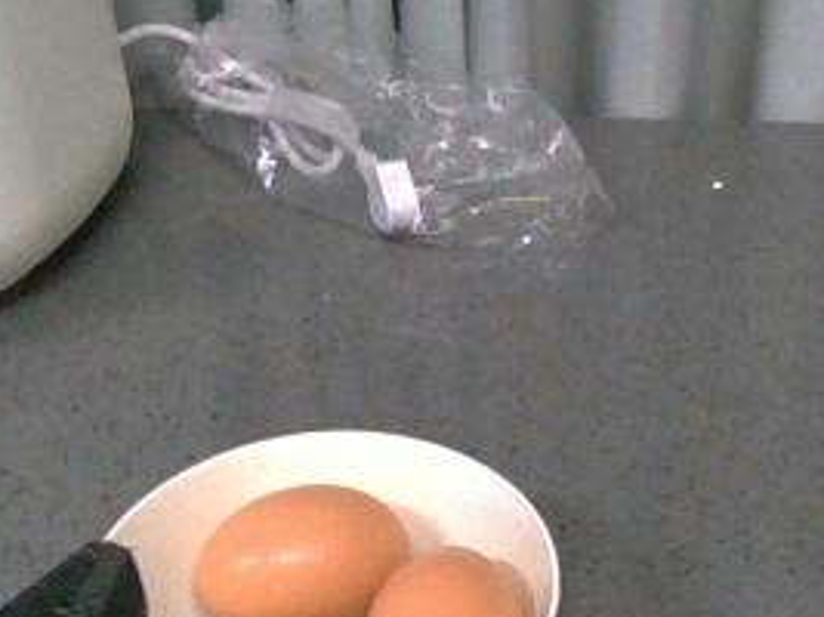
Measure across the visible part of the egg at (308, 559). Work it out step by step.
Physical size: about 5.1 cm
Edges: (205, 544), (391, 572)
Apparent size = sqrt((391 - 205)^2 + (572 - 544)^2) = 188 px
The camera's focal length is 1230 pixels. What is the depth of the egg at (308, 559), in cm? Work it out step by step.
Distance from the camera = focal length * physical size / apparent size = 1230 * 5.1 / 188 = 33.4 cm
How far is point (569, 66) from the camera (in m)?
0.705
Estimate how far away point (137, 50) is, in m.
0.655
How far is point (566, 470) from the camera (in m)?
0.417
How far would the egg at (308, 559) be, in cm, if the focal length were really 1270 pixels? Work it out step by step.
Distance from the camera = focal length * physical size / apparent size = 1270 * 5.1 / 188 = 34.5 cm
